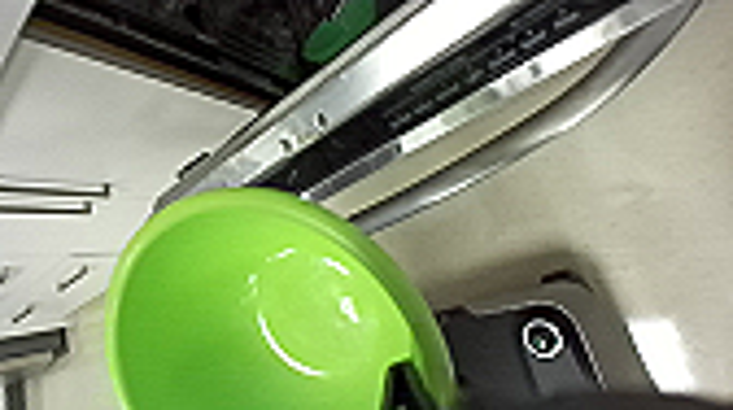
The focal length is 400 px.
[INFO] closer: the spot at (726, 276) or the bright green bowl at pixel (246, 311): the bright green bowl at pixel (246, 311)
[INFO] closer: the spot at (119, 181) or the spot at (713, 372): the spot at (713, 372)
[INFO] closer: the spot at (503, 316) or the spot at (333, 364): the spot at (333, 364)
